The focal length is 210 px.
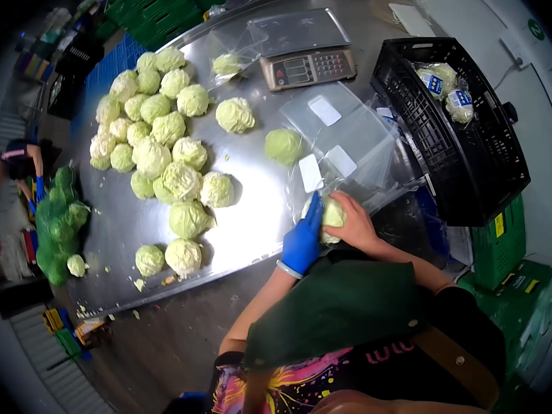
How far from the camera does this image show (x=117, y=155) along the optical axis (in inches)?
27.11

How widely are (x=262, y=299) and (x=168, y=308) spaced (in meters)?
1.76

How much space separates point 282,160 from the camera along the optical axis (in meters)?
0.63

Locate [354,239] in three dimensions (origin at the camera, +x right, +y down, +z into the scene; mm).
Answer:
(167, 68, 431)

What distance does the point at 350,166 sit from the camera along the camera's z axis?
0.67 metres

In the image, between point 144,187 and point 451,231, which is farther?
point 451,231

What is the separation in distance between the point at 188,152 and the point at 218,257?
394mm

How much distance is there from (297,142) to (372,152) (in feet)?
0.91

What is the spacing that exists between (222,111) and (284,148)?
23.5cm

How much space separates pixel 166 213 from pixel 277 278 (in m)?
0.56

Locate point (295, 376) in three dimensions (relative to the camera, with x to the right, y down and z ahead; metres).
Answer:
(0.024, 0.198, 0.190)

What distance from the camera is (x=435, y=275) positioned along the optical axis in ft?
1.08

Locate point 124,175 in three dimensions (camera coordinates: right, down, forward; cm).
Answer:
(-70.3, -15.1, 79.9)

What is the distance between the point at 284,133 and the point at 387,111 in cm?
41.2

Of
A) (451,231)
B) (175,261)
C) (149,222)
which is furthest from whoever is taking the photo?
(451,231)

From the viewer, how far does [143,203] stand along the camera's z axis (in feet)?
2.59

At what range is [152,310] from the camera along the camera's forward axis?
1758 mm

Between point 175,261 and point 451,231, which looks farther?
point 451,231

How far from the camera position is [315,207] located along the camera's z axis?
45.8 cm

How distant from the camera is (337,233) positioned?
0.45 meters

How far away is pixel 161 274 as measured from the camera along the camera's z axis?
0.77m

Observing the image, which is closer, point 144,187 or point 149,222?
point 144,187

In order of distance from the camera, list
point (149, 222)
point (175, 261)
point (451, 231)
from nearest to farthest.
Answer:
point (175, 261)
point (149, 222)
point (451, 231)
